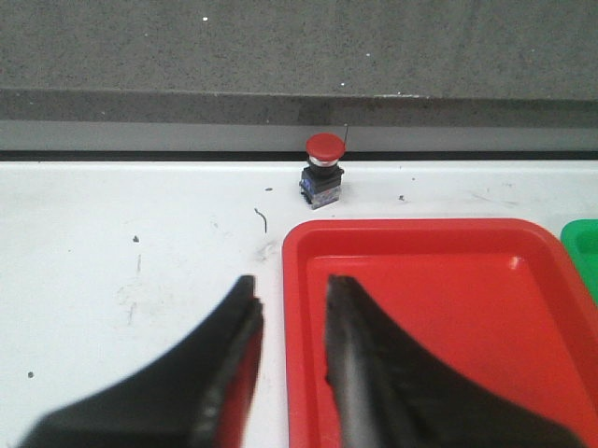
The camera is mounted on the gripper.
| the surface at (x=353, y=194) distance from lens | 0.505 meters |
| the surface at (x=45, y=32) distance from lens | 0.518 meters |
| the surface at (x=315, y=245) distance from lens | 0.433 meters |
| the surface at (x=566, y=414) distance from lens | 0.351 meters |
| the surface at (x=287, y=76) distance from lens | 0.485 meters |
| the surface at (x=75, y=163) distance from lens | 0.515 meters |
